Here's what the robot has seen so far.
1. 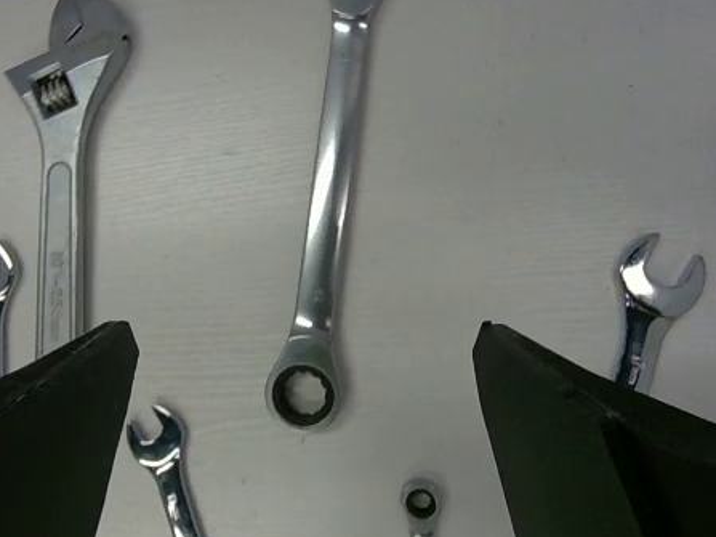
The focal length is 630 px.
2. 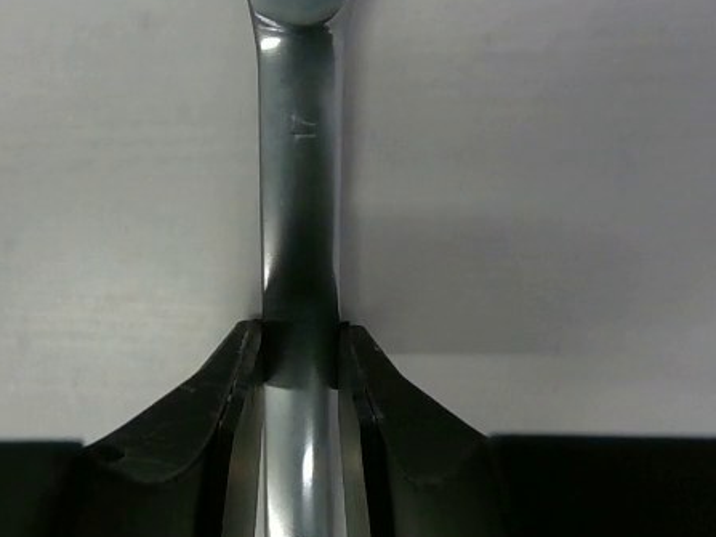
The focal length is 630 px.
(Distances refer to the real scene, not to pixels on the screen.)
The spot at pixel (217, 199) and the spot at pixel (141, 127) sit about 2.2 cm from each other.
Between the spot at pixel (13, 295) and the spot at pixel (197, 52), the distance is 7.3 cm.
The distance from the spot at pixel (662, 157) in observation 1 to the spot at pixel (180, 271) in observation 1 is 22.3 cm.
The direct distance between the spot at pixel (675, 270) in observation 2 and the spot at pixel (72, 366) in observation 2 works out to 14.3 cm.
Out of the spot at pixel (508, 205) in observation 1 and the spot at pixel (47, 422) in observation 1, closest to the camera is the spot at pixel (47, 422) in observation 1.
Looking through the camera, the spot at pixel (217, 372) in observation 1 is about 30.0 cm away.
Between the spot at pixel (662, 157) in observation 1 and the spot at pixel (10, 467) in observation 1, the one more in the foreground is the spot at pixel (10, 467) in observation 1.
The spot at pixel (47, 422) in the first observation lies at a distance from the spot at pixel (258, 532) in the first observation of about 22.3 cm.
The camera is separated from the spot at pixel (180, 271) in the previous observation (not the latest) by 30.1 cm.
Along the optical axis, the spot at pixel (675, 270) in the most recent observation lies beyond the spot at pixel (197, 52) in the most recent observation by 2.5 cm.
